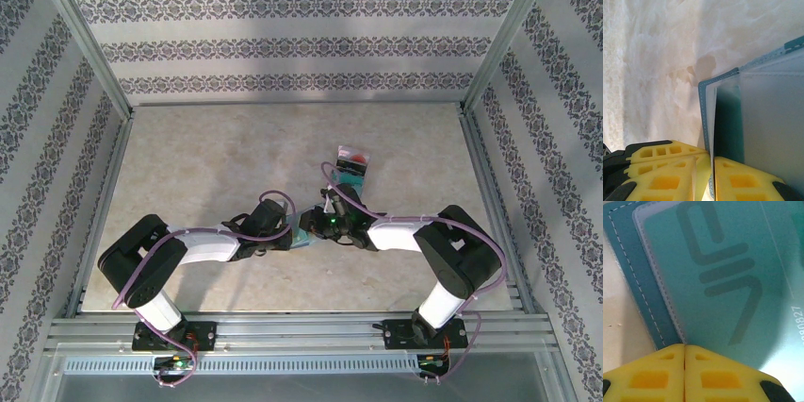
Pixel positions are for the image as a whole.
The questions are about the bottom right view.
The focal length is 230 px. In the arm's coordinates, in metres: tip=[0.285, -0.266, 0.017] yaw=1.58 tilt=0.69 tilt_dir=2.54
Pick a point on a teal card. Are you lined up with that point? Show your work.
Teal card: pixel (746, 299)
Where the gripper would land, going straight down: (680, 354)
Gap right in the picture ≈ 0.015 m
Gap up in the picture ≈ 0.024 m
Picture right, in the arm's axes = (cos(yaw), sin(yaw)) = (cos(1.58), sin(1.58)) = (-0.009, 1.000)
Picture up, in the arm's axes = (-sin(yaw), cos(yaw)) = (-1.000, -0.009)
Move = gap right × picture right + gap up × picture up = 0.015 × (-0.009, 1.000) + 0.024 × (-1.000, -0.009) = (-0.024, 0.015) m
Goal = tip + move = (0.285, -0.266) + (-0.024, 0.015) = (0.261, -0.251) m
Length of the move = √((-0.024)² + 0.015²) = 0.028 m
Lined up (within 0.02 m)? 0.028 ≥ 0.02, so no
